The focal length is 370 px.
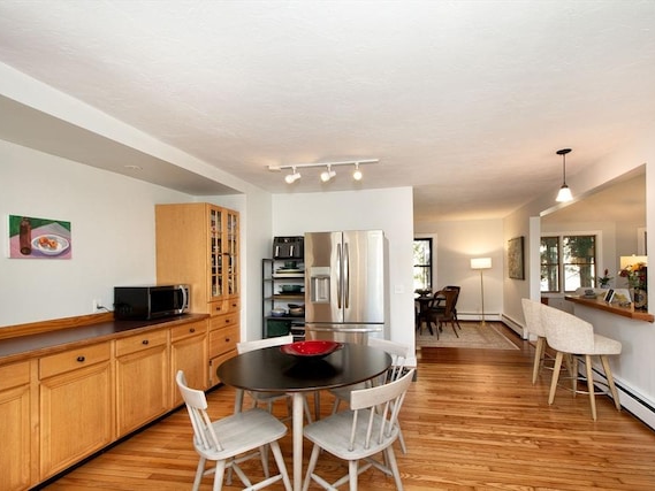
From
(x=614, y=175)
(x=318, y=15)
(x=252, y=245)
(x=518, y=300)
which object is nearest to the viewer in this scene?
(x=318, y=15)

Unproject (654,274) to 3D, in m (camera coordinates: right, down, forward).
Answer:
(2.57, 0.23, 2.82)

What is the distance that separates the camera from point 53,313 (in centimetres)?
294

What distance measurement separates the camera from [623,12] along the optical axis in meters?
1.50

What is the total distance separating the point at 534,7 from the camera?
1.48 metres

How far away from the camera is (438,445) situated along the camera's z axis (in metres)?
2.72

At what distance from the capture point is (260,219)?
195 inches

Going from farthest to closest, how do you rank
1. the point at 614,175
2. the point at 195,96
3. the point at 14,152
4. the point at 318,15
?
1. the point at 614,175
2. the point at 14,152
3. the point at 195,96
4. the point at 318,15

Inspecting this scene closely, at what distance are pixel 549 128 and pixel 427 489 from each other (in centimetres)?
269

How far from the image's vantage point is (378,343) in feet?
9.75

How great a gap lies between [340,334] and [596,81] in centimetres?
321

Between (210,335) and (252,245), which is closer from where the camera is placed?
(210,335)

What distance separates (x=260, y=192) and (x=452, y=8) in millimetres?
3726

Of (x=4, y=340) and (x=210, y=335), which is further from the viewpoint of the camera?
(x=210, y=335)

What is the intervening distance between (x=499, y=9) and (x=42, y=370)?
3075 mm

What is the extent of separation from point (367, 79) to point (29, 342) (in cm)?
271

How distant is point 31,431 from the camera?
2195mm

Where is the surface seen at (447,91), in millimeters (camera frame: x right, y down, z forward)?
(727, -934, 2204)

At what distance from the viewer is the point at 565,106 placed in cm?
241

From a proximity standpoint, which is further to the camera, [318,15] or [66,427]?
[66,427]

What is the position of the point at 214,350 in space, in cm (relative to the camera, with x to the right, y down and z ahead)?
(-122, 113, 399)

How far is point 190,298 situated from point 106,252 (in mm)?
904

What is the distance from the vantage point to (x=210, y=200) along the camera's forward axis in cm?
471
